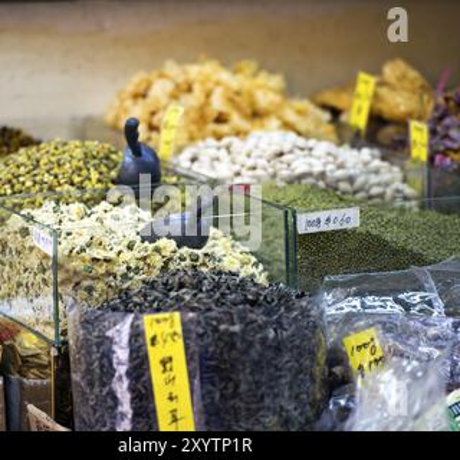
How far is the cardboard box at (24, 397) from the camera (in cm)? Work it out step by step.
Opposite edges: (15, 374), (15, 431)
Real size ≈ 13.7 cm
Size in the image = 431 − 374 = 57 px
Focal length ≈ 1030 px
Depth = focal length × real size / size in the image = 1030 × 13.7 / 57 = 247.6 cm
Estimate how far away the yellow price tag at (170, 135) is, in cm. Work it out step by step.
Opposite edges: (175, 103), (163, 160)
Real size ≈ 18.5 cm
Size in the image = √((175 − 163)² + (160 − 103)²) = 58 px
Depth = focal length × real size / size in the image = 1030 × 18.5 / 58 = 328.5 cm
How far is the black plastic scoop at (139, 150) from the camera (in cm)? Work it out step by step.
Opposite edges: (136, 118), (125, 185)
Real size ≈ 18.4 cm
Size in the image = √((136 − 125)² + (185 − 118)²) = 68 px
Depth = focal length × real size / size in the image = 1030 × 18.4 / 68 = 278.7 cm
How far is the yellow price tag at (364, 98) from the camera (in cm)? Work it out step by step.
Opposite edges: (368, 73), (355, 128)
Real size ≈ 21.1 cm
Size in the image = √((368 − 355)² + (128 − 73)²) = 57 px
Depth = focal length × real size / size in the image = 1030 × 21.1 / 57 = 381.3 cm
